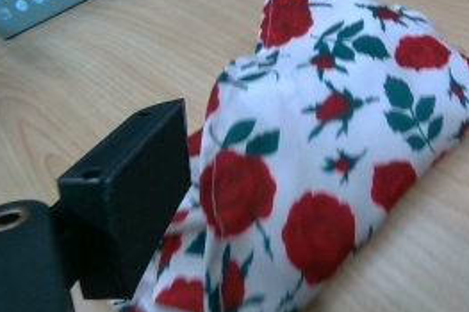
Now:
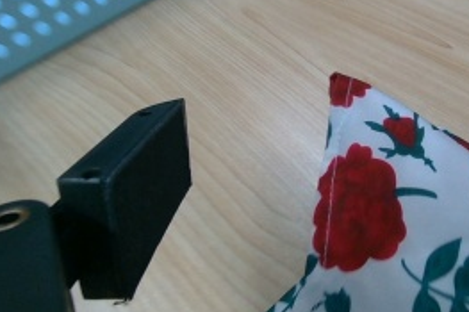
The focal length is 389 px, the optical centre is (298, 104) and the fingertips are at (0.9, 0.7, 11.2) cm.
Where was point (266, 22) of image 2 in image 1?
out of view
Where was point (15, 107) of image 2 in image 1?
[50, 36]
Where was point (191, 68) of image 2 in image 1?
[183, 3]
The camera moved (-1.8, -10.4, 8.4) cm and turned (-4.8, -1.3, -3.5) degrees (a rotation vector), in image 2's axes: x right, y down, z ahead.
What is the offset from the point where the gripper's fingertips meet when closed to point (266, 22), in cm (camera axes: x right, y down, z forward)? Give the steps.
Match in image 1: out of view, so can't triangulate
Depth by eye ≈ 28.9 cm
Right of the camera = (x − centre x) × depth / focal length = (266 − 298) × 28.9 / 389 = -2.4 cm
Down from the camera = (y − centre y) × depth / focal length = (22 − 104) × 28.9 / 389 = -6.1 cm
Offset = (right, down, depth) − fingertips = (-2.4, -6.1, 28.9) − (0.9, 0.7, 11.2) = (-3.3, -6.8, 17.7) cm
Is that point where the fingertips would close? no
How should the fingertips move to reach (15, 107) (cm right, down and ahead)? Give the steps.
Match in image 1: (50, 36)
Lens distortion: small
With the camera's turn undone = (50, 36) rotated by (4.8, 1.3, 3.5) degrees = (63, -12)
Parallax in y = -12 − 107 = -119 px
Pixels from centre = -12 − 104 = -116 px
Depth = (focal length × move down − pixels from centre × move ahead) / parallax = (389 × (-10.4) − (-116) × 8.4) / (-119) = (-4045.6 − (-974.4)) / (-119) = -3071.2 / (-119) = 25.8 cm
Right of the camera ≈ -19.0 cm
Down from the camera ≈ 0.2 cm
Offset = (right, down, depth) − fingertips = (-19.0, 0.2, 25.8) − (0.9, 0.7, 11.2) = (-19.9, -0.5, 14.6) cm
Is that point where the fingertips would close? no
